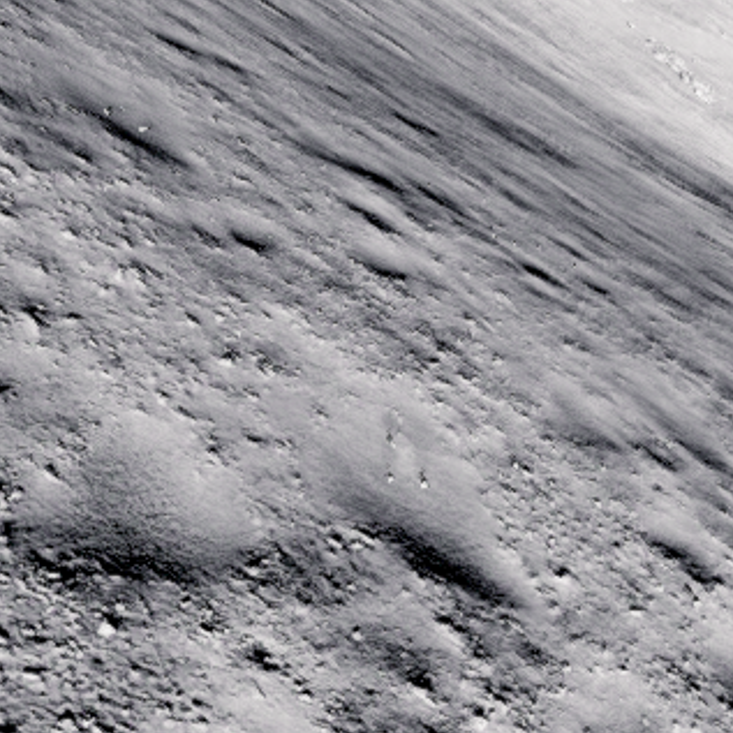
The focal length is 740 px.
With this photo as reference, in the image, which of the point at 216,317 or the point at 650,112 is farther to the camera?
the point at 650,112

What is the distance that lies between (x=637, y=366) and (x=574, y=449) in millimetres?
2610

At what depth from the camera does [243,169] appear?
259 inches

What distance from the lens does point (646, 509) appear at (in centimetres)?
561

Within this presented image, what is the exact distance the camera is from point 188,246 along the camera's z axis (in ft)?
16.5

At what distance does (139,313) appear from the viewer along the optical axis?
4.19m

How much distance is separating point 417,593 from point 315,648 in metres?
0.74

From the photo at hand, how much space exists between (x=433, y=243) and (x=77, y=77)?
3605 mm

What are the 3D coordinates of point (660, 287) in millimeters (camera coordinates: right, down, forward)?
(4436, -1176, 11262)

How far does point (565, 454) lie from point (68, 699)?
4026 mm

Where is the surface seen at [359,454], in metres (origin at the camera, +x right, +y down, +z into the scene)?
(-0.04, 0.51, 4.28)

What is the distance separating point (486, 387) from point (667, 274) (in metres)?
7.89

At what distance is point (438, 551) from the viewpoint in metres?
4.03

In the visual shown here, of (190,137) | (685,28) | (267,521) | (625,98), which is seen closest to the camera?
(267,521)

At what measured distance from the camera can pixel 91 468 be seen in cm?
320

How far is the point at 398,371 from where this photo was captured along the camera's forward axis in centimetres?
522

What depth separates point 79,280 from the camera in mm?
4126

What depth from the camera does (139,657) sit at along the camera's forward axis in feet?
8.87

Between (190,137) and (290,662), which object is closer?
(290,662)

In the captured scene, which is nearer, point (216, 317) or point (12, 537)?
point (12, 537)

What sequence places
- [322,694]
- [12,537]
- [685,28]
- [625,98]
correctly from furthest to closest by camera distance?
[685,28] > [625,98] > [322,694] > [12,537]

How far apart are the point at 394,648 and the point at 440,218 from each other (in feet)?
19.2

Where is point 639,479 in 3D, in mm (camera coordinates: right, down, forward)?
(2177, 911, 5925)
